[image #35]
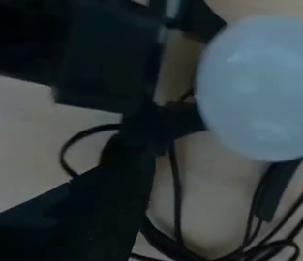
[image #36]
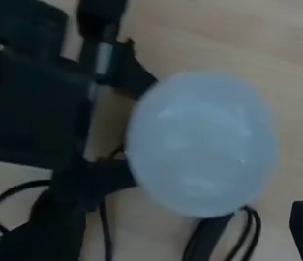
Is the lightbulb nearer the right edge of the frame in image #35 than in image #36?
yes

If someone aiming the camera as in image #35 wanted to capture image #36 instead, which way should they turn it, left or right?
right

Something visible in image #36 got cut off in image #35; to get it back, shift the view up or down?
up

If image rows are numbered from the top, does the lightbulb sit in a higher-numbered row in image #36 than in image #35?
yes

